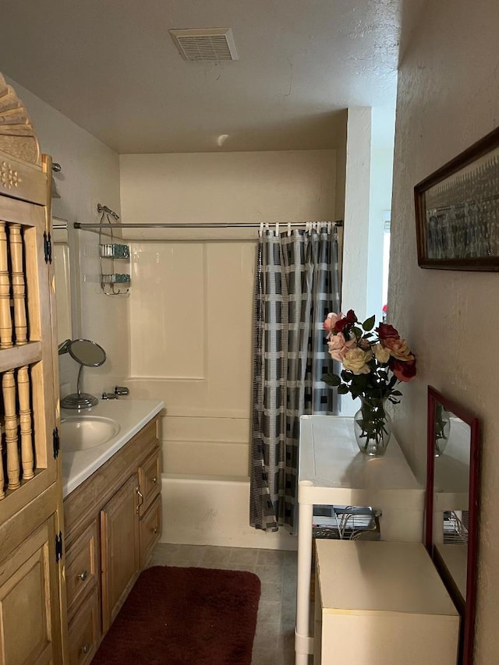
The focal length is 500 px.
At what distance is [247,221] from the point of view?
131 inches

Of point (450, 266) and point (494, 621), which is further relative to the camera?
point (450, 266)

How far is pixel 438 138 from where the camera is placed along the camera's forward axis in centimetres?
139

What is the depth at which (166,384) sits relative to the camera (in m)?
3.54

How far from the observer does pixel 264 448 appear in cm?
285

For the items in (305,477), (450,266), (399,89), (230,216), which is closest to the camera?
(450,266)

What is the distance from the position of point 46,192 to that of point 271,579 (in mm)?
2163

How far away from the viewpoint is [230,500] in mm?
2854

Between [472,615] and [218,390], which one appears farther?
[218,390]

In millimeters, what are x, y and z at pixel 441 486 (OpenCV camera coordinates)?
(519, 414, 1357)

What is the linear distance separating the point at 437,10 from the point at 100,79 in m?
1.31

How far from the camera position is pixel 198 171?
332cm

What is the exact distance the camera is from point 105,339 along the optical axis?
3.13 metres

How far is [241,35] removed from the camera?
168cm

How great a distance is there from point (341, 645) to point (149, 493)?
1565mm

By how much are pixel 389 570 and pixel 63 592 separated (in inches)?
38.0

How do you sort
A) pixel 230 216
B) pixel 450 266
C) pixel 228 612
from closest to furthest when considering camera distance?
1. pixel 450 266
2. pixel 228 612
3. pixel 230 216

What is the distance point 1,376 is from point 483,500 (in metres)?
1.15

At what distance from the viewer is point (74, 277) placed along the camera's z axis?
2666 mm

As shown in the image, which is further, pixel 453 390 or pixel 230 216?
pixel 230 216

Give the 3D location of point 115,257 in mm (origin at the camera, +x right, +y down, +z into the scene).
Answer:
(-823, -461, 3096)

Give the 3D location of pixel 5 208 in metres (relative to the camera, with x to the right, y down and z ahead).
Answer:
(-0.57, -0.29, 1.17)

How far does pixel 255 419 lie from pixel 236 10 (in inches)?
79.4
